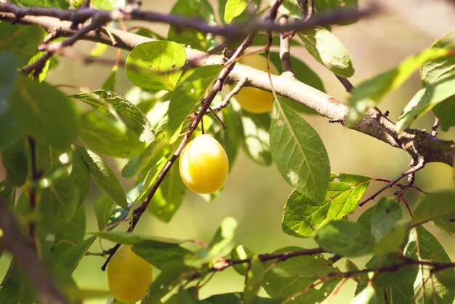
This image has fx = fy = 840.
A straight line from the thin twig located at (395, 180) to the ripe yellow plum located at (255, 94) would be 13.6 cm long.
The longest measurement of the ripe yellow plum located at (255, 94) is around 3.6 cm.
Lengthwise, the green leaf located at (299, 153) comes in at around 5.3 cm.
In the real world, the longest dimension of the thin twig located at (395, 180) is about 3.7 cm.
